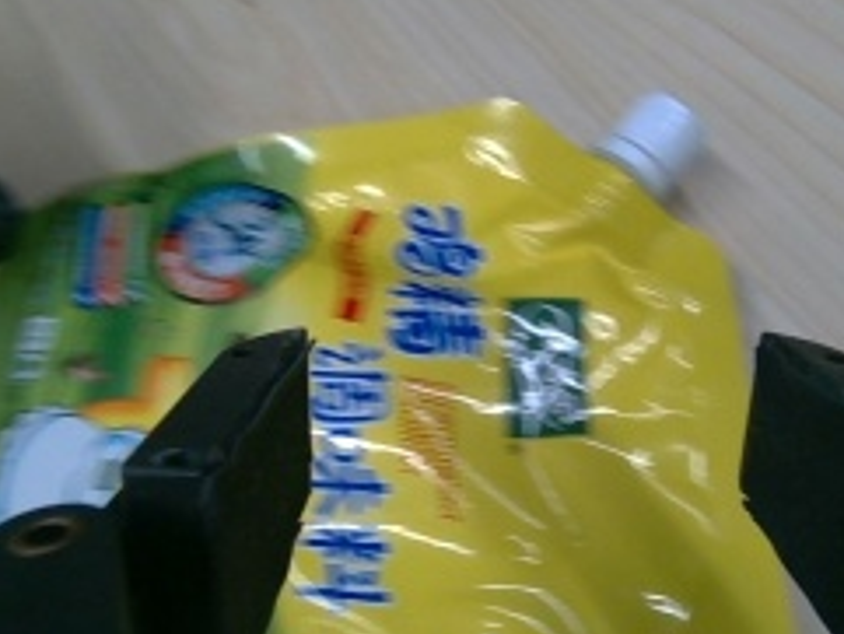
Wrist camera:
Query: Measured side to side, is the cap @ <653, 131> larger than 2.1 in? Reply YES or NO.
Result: NO
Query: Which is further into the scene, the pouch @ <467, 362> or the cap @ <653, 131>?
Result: The cap, I'd say.
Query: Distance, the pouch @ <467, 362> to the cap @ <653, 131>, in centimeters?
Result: 8.5 cm
